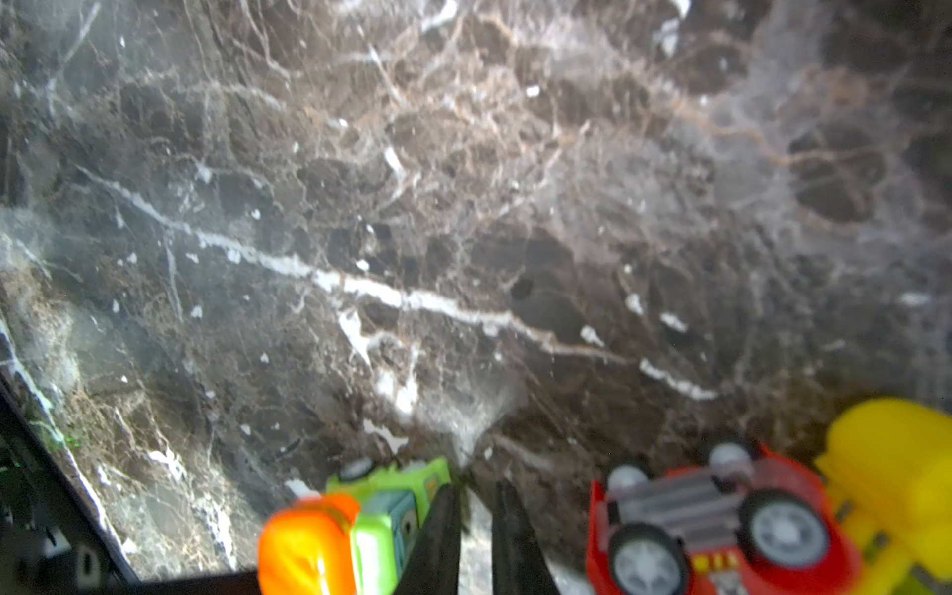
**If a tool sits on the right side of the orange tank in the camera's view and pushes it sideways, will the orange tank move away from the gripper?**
yes

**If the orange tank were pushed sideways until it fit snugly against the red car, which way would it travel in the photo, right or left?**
right

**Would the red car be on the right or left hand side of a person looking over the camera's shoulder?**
right

